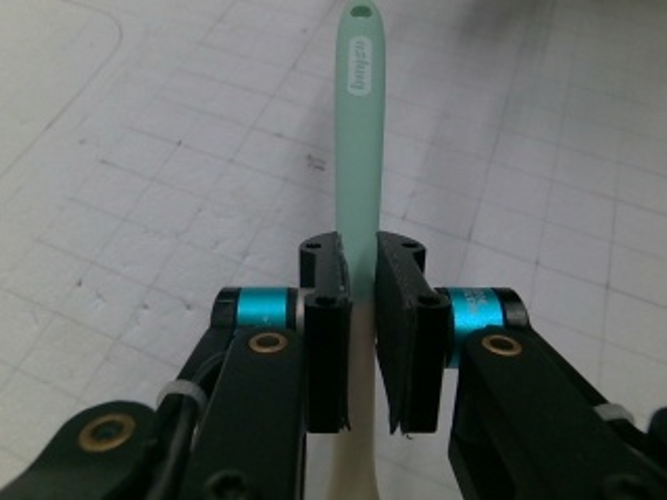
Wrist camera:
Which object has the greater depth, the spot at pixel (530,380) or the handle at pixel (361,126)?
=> handle at pixel (361,126)
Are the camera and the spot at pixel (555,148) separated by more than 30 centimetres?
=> no
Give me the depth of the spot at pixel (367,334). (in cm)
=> 9.7
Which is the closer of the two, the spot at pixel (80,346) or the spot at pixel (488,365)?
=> spot at pixel (488,365)
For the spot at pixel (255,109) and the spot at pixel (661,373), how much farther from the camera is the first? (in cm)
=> 4.9
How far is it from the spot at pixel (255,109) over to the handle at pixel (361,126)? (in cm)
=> 9.4
